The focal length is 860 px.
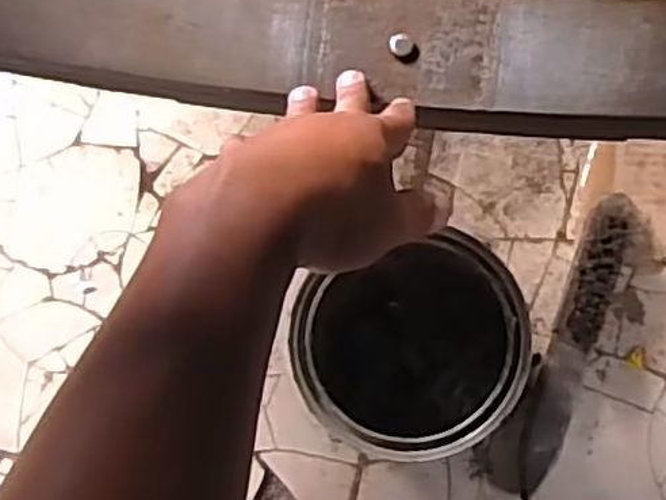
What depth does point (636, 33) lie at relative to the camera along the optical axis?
1.462ft

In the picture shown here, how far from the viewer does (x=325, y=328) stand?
66.7cm

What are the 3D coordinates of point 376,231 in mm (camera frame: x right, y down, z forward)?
(18, -7, 358)

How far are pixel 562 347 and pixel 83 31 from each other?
402 millimetres

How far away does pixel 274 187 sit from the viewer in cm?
30.6

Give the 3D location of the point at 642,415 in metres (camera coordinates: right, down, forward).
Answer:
(0.236, 0.127, 0.649)

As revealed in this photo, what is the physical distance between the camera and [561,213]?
0.693 metres

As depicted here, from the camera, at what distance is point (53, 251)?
2.473 feet

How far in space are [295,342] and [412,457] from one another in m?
0.103

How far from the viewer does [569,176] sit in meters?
0.694

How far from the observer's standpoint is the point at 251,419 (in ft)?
0.950

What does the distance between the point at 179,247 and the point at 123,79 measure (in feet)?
0.683

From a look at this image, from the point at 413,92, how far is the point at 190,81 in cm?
11.9

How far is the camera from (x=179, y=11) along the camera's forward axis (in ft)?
1.538

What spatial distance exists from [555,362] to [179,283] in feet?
1.415

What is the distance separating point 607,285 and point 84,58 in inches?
15.42

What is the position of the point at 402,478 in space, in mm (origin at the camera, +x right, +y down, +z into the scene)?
(55, 181, 668)

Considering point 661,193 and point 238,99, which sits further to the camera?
point 661,193

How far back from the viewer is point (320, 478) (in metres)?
0.683
